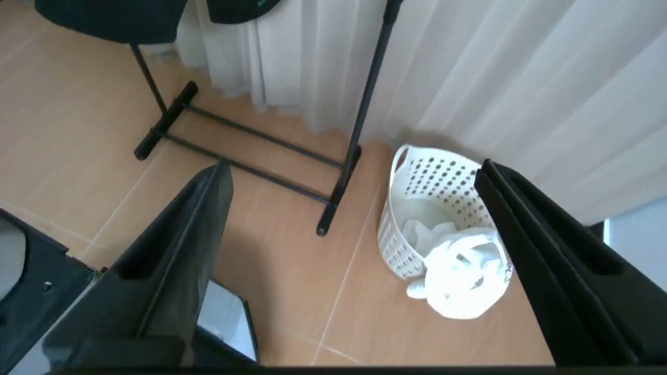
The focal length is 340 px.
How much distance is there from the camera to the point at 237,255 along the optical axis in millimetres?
1182

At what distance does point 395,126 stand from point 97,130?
121.2 centimetres

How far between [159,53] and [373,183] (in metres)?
1.14

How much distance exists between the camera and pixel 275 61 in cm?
122.9

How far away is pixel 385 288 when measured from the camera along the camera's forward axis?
1.19 m

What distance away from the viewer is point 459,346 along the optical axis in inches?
44.64

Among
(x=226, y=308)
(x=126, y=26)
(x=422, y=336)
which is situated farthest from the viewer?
(x=422, y=336)

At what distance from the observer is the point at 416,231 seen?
49.58 inches

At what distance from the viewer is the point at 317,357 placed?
3.510ft

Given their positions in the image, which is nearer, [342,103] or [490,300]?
[490,300]

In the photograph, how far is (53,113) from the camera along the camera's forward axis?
134.9 centimetres

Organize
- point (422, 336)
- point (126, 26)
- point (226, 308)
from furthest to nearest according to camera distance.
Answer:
point (422, 336) > point (226, 308) > point (126, 26)

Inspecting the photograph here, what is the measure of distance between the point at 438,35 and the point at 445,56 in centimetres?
6.3

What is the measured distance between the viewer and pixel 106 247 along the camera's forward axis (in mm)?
1136

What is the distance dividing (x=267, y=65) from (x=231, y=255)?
0.71 meters

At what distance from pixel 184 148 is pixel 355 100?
71.3cm

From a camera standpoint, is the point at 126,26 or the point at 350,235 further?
the point at 350,235

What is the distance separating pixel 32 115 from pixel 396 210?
4.993 ft

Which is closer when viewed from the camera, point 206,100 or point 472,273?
point 472,273

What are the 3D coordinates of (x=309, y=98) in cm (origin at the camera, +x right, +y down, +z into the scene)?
(-9.0, -36.6, 132.9)

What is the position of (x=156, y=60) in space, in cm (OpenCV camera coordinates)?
(-81.2, -60.1, 152.9)

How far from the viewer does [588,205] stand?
4.210ft

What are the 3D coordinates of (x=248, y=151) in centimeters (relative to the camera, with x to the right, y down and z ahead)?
(-34.2, -15.9, 137.3)
